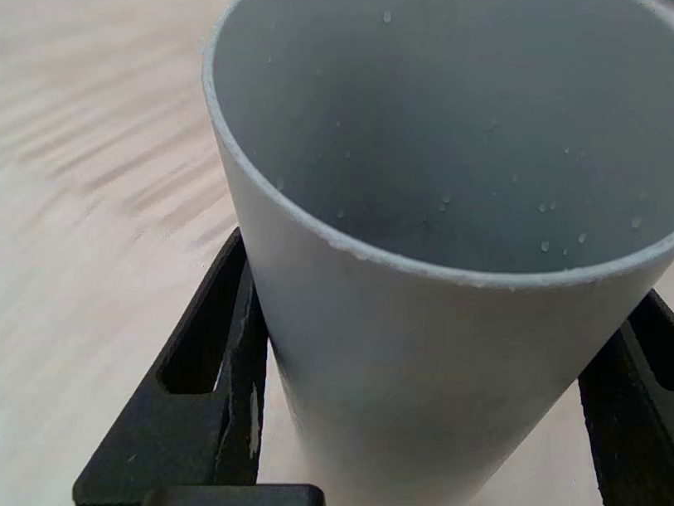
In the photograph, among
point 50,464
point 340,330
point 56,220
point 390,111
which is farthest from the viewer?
point 56,220

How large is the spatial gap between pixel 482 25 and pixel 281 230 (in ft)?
0.241

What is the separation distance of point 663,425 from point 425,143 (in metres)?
0.083

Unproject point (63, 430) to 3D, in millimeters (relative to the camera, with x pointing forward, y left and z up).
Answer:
(179, 88, -58)

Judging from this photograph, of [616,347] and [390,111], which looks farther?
[390,111]

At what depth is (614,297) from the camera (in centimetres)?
6.6

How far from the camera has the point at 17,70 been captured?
0.324m

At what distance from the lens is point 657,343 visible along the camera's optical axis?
0.096m

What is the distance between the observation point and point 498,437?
0.322 feet

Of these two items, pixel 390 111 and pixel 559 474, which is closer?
pixel 390 111

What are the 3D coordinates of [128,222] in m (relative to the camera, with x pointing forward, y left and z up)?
(0.245, 0.092, 0.014)

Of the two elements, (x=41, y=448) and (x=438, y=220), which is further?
(x=41, y=448)

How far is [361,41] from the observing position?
116mm

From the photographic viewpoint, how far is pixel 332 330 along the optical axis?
78 mm

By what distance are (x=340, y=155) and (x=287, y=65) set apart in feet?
0.104

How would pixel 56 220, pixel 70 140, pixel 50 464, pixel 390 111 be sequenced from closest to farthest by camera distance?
pixel 390 111 → pixel 50 464 → pixel 56 220 → pixel 70 140

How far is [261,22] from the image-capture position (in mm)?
95

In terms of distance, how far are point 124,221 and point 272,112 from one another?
16.0 centimetres

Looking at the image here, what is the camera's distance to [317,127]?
0.403ft

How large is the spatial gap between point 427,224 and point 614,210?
55 millimetres

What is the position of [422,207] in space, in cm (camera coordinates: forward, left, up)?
(14.7, -2.3, 1.2)

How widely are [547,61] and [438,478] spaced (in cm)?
9.0

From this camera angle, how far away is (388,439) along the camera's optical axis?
0.325 ft
